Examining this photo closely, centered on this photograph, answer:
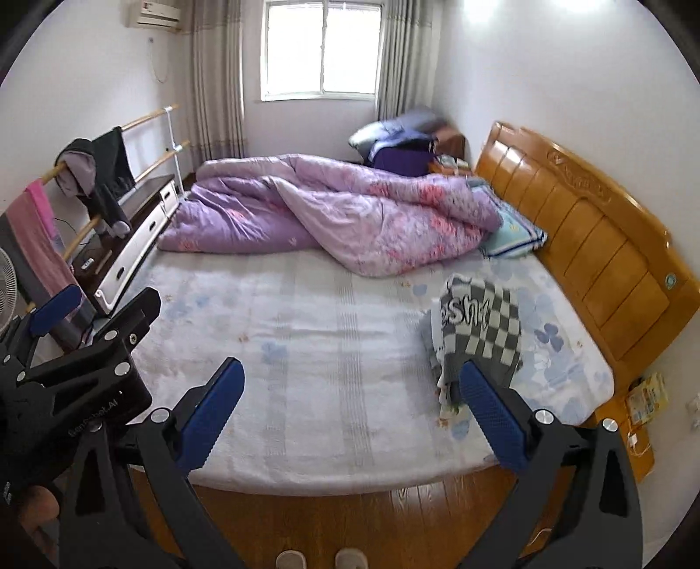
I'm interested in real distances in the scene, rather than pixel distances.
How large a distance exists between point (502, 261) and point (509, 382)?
29.36 inches

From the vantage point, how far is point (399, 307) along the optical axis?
37.68 inches

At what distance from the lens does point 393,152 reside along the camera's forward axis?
7.242ft

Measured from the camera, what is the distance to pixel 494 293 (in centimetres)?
72.0

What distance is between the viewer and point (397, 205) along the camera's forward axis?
3.948 ft

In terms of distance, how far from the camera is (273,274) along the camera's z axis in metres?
1.032

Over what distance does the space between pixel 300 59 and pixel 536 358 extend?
360.3 centimetres

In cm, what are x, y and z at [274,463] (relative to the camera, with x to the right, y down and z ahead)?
(-19.0, 45.0, 55.2)

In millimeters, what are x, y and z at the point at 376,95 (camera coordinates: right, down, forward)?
(304, -2264, 2643)

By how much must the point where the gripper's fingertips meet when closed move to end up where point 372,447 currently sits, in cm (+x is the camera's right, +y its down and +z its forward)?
(5.5, 38.3, 47.3)

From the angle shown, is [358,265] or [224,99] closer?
[358,265]

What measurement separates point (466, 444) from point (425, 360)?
29.9 centimetres

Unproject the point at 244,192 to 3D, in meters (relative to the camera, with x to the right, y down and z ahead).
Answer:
(-0.566, -0.494, 1.310)

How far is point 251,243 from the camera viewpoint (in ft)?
3.581

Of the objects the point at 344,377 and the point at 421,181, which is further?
the point at 421,181

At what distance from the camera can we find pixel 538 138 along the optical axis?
1.177m

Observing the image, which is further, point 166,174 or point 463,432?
point 166,174

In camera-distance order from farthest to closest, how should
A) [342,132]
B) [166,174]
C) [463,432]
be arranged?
[342,132], [166,174], [463,432]

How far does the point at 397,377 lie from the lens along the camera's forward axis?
0.753 metres

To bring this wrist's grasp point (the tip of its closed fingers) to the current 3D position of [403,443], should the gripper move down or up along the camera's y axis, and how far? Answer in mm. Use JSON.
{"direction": "down", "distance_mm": 379}

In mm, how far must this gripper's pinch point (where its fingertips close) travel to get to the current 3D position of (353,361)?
685

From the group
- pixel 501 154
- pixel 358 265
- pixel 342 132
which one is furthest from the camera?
pixel 342 132

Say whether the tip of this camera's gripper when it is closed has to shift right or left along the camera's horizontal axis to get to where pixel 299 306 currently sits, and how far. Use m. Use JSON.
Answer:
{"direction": "left", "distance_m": 0.177}

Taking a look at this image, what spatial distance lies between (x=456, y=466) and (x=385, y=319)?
53.4cm

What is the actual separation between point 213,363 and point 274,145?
10.093 feet

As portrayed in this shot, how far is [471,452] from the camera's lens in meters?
0.583

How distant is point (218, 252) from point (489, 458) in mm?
1270
